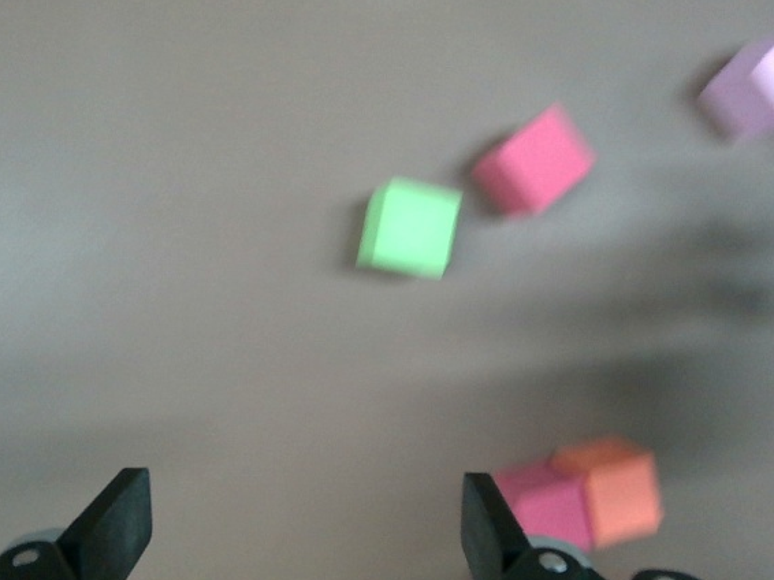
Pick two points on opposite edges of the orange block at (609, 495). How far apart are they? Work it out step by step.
True size ≈ 9.3 cm
Edges: (596, 439), (621, 540)
Size in pixels = √((621 − 596)² + (540 − 439)²) = 104 px
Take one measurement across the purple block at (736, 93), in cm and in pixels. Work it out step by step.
True size ≈ 7.7 cm
Edges: (736, 55), (736, 138)
Size in pixels = 138 − 55 = 83 px
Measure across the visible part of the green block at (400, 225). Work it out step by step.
True size ≈ 7.4 cm
Edges: (366, 219), (453, 235)
Size in pixels = √((453 − 366)² + (235 − 219)²) = 88 px
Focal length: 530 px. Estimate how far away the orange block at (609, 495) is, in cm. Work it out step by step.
Depth = focal length × true size ÷ size in pixels = 530 × 9.3 ÷ 104 = 47.4 cm
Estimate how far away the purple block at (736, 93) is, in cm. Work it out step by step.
Depth = focal length × true size ÷ size in pixels = 530 × 7.7 ÷ 83 = 49.2 cm
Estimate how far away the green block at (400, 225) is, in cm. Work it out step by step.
Depth = focal length × true size ÷ size in pixels = 530 × 7.4 ÷ 88 = 44.6 cm
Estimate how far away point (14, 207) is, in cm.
43.9
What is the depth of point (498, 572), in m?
0.12
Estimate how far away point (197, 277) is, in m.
0.46
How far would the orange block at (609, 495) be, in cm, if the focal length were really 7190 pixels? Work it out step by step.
Depth = focal length × true size ÷ size in pixels = 7190 × 9.3 ÷ 104 = 643.0 cm
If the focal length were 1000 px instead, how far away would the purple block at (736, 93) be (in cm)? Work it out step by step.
Depth = focal length × true size ÷ size in pixels = 1000 × 7.7 ÷ 83 = 92.8 cm
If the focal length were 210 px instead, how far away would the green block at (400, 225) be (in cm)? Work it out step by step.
Depth = focal length × true size ÷ size in pixels = 210 × 7.4 ÷ 88 = 17.7 cm
